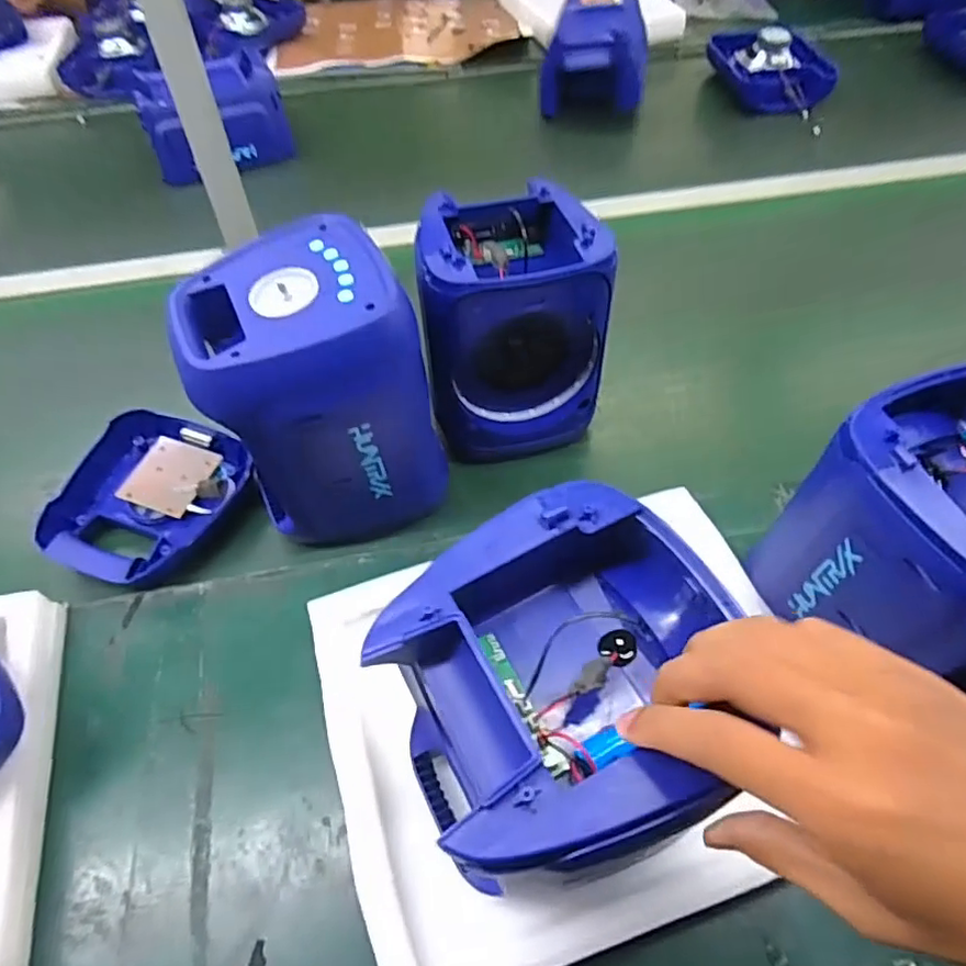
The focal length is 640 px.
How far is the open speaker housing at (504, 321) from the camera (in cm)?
64.5
